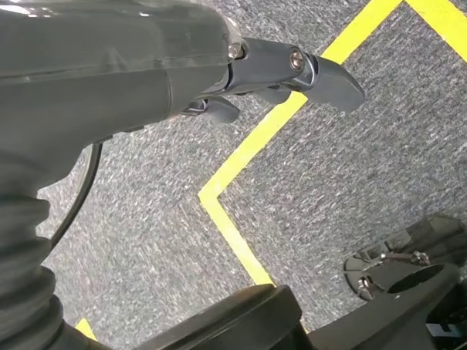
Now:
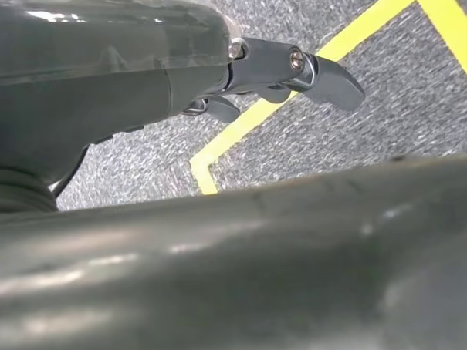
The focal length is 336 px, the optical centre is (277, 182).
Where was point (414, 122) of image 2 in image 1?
[423, 121]
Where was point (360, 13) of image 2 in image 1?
[349, 21]
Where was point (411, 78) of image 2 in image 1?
[412, 77]
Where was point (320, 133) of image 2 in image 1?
[328, 147]
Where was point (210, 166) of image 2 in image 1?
[219, 197]
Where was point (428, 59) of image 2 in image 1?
[427, 56]
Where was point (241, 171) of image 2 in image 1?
[252, 197]
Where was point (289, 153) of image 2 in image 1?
[299, 171]
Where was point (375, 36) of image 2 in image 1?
[368, 42]
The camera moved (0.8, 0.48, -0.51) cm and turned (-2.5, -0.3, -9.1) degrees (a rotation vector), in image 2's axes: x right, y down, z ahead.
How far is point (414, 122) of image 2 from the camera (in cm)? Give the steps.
Same point in image 1: (423, 121)
Lens distortion: small
Without the rotation = (423, 121) rotated by (2.5, 0.3, 9.1) degrees = (435, 130)
Parallax in x = 435 - 414 = 21 px
Pixels from centre = 435 - 277 = 158 px
Depth = (focal length * move right - pixels from centre * move ahead) / parallax = (336 * 0.8 - 158 * (-0.51)) / 21 = (268.8 - (-80.58)) / 21 = 349.38 / 21 = 16.6 cm
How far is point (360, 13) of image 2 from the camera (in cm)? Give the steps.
Same point in image 1: (349, 21)
Lens distortion: small
Without the rotation = (349, 21) rotated by (2.5, 0.3, 9.1) degrees = (379, 16)
Parallax in x = 379 - 360 = 19 px
Pixels from centre = 379 - 277 = 102 px
Depth = (focal length * move right - pixels from centre * move ahead) / parallax = (336 * 0.8 - 102 * (-0.51)) / 19 = (268.8 - (-52.02)) / 19 = 320.82 / 19 = 16.9 cm
